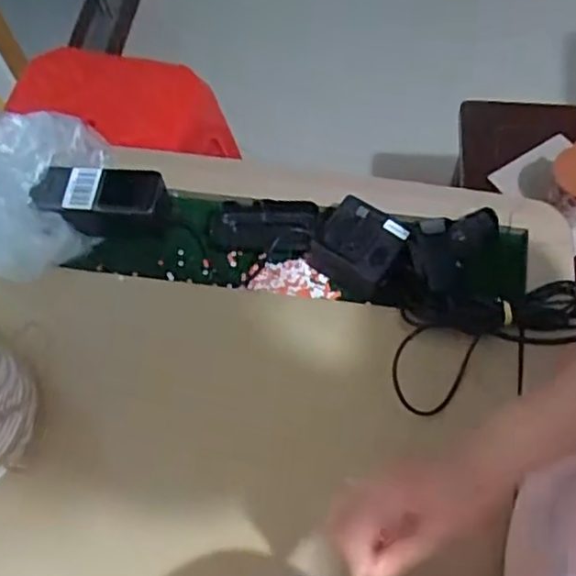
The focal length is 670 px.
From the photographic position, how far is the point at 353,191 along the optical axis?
2.317 feet

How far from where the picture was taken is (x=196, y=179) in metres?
0.732

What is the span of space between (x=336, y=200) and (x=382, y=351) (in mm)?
188

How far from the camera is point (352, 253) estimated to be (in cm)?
62.4

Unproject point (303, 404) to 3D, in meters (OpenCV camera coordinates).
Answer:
(0.015, 0.106, 0.594)

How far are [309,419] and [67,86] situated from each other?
2.525 feet

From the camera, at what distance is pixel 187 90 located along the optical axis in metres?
1.085

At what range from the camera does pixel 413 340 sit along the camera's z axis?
1.929ft

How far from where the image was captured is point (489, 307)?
0.614 metres

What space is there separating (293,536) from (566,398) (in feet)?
0.900

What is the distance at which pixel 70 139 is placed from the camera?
28.77 inches

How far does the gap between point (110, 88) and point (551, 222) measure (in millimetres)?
738

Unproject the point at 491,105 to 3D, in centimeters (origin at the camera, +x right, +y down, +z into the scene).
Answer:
(36.4, -32.0, 119.2)

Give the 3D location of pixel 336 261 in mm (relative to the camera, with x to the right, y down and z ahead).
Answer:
(48, -24, 644)

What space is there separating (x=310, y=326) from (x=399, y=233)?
12.4cm

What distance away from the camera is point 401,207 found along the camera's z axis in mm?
696

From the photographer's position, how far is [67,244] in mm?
710

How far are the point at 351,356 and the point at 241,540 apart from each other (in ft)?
0.628
